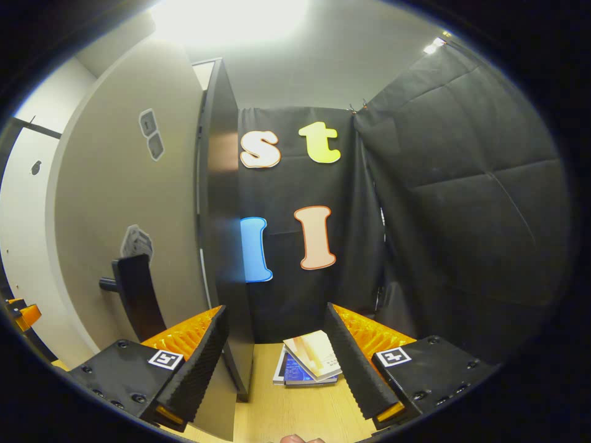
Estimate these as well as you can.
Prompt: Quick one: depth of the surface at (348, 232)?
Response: ~871 millimeters

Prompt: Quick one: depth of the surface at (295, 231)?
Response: ~810 millimeters

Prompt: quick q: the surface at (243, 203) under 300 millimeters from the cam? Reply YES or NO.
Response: NO

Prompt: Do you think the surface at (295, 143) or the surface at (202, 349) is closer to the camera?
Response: The surface at (202, 349)

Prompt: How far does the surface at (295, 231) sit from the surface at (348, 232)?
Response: ~251 millimeters

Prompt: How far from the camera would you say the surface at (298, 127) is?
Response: ~897 millimeters

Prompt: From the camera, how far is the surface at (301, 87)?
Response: ~946 millimeters

